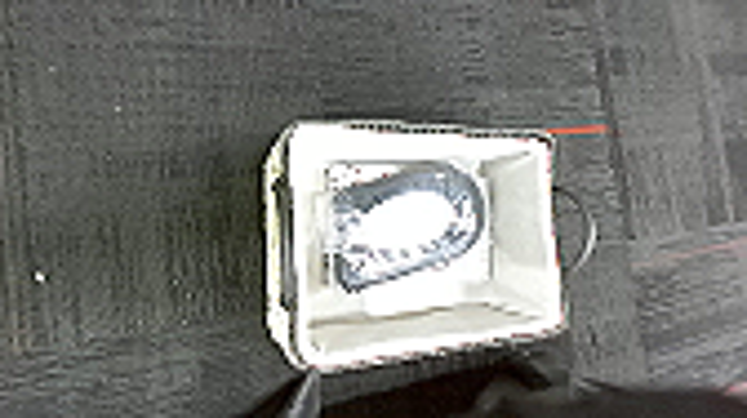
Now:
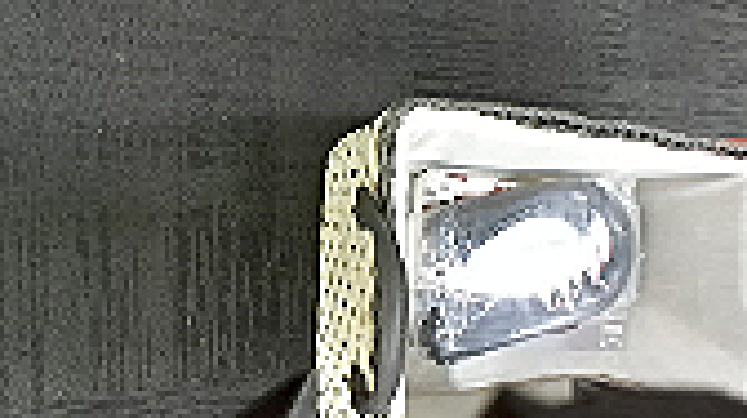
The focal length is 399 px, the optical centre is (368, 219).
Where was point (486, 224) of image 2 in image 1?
[373, 198]
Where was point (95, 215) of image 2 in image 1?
[108, 214]
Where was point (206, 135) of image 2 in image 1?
[180, 155]
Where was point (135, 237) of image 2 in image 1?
[136, 227]
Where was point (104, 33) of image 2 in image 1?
[105, 93]
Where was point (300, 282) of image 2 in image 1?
[252, 250]
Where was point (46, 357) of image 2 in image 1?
[82, 311]
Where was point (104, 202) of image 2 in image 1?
[113, 205]
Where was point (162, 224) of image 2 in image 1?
[154, 217]
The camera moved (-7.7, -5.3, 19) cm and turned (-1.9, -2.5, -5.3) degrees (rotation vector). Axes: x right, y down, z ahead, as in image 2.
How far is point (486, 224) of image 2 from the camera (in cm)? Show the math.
Match in image 1: (373, 198)
Lens distortion: small
Without the rotation = (373, 198) rotated by (1.9, 2.5, 5.3) degrees = (393, 186)
Shift in x = 393 - 486 = -93 px
Pixels from centre = 393 - 368 = 25 px
Depth = (focal length * move right - pixels from centre * move ahead) / shift = (399 * (-7.7) - 25 * 19) / (-93) = (-3072.3 - 475) / (-93) = -3547.3 / (-93) = 38.1 cm
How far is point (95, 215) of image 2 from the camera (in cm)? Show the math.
Match in image 1: (108, 214)
Lens distortion: small
Without the rotation = (108, 214) rotated by (1.9, 2.5, 5.3) degrees = (134, 178)
Shift in x = 134 - 95 = 39 px
Pixels from centre = 134 - 368 = -234 px
Depth = (focal length * move right - pixels from centre * move ahead) / shift = (399 * (-7.7) - (-234) * 19) / 39 = (-3072.3 - (-4446)) / 39 = 1373.7 / 39 = 35.2 cm
